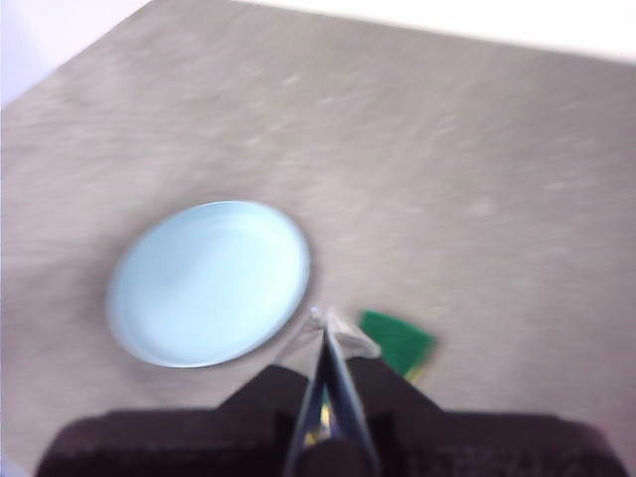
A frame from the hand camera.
> How far is the surface at [426, 130] located from the surface at [411, 137]? A rough figure will do. Write numbers in words.
two centimetres
> At what distance from the camera does the plate appear? A rough figure will do. Write numbers in words.
forty-eight centimetres
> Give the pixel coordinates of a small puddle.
not found
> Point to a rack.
rack not found
